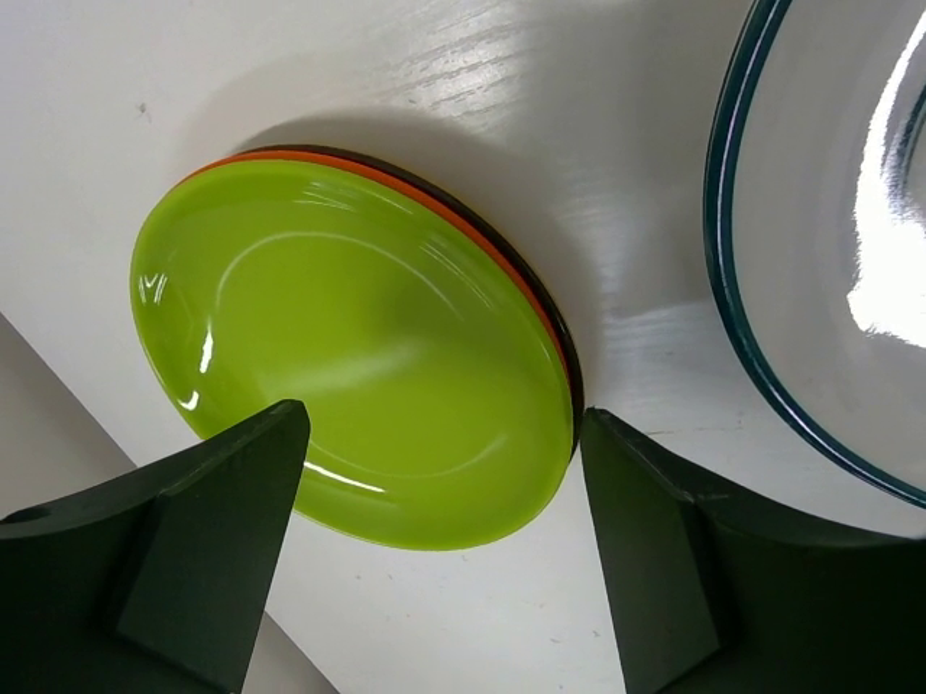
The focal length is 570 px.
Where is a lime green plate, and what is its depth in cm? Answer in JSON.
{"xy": [362, 347], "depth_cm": 18.3}
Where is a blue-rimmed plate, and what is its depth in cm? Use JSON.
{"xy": [810, 217], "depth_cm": 12.0}
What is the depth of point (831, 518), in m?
0.180
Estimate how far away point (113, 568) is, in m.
0.070
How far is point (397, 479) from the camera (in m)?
0.213
